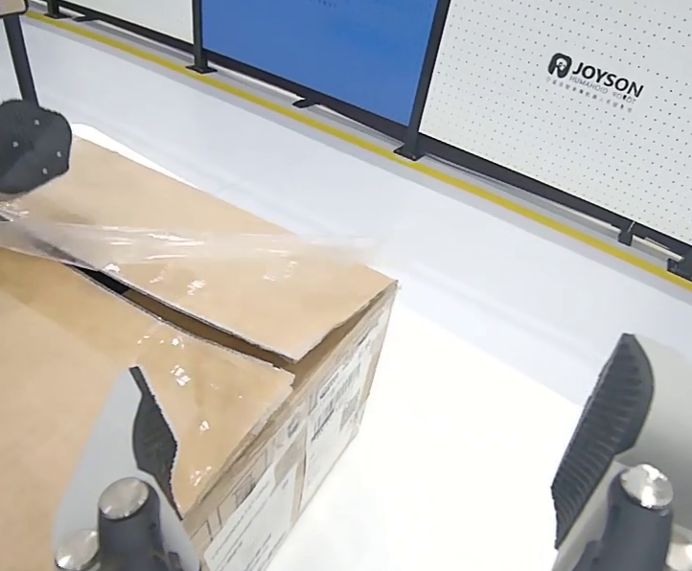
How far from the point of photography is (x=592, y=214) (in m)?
2.21

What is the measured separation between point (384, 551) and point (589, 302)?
1621 mm

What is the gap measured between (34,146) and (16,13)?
109mm

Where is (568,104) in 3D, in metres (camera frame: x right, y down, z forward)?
(1.006, -0.820, 2.058)

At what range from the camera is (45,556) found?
0.508 ft

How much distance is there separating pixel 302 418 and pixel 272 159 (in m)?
1.96

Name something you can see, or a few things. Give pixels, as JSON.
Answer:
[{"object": "clear tape strip", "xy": [177, 238]}]

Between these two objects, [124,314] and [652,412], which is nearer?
[652,412]

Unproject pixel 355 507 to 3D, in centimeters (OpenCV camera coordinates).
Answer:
(0.5, 17.1, 34.9)

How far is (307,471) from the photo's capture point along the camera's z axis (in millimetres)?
299

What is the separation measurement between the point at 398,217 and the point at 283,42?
113.4 centimetres

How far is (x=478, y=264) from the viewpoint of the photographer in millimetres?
1750

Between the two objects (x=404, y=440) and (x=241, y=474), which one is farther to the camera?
(x=404, y=440)

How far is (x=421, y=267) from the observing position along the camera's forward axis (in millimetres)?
1671

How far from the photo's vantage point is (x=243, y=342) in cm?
24.1

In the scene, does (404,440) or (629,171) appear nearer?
(404,440)

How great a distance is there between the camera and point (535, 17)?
197.5 cm

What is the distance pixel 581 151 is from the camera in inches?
83.38
